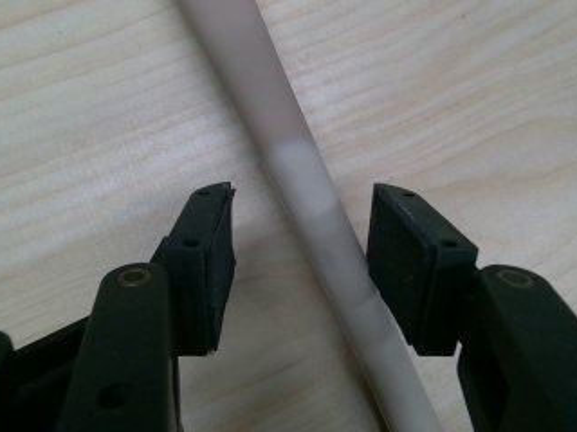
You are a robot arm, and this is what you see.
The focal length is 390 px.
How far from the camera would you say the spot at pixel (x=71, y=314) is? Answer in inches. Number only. 4.6
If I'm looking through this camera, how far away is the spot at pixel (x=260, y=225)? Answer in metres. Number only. 0.123
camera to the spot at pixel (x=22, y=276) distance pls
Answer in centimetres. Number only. 11.6
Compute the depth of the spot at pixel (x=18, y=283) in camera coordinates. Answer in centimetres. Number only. 11.6
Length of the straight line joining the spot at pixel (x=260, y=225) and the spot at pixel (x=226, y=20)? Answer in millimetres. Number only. 62
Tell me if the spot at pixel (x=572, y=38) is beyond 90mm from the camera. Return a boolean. True
